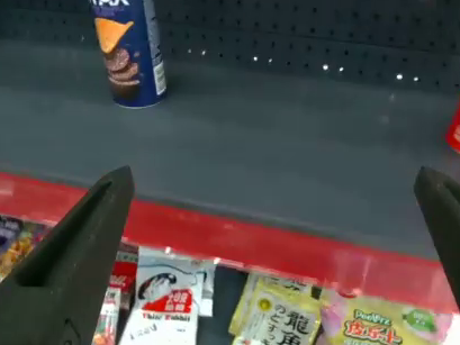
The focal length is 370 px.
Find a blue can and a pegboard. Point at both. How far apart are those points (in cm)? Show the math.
Blue can: pixel (124, 8), depth: about 35.8 cm
Pegboard: pixel (398, 38), depth: about 47.8 cm
Offset in the image plane: about 31.6 cm
Depth offset = 47.8 - 35.8 = 12.0 cm
Straight-line distance = sqrt(offset in the image plane^2 + depth offset^2) = sqrt(31.6^2 + 12.0^2) = 33.8 cm
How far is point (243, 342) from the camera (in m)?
0.634
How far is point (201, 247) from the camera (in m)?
0.312
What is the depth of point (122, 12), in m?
0.361
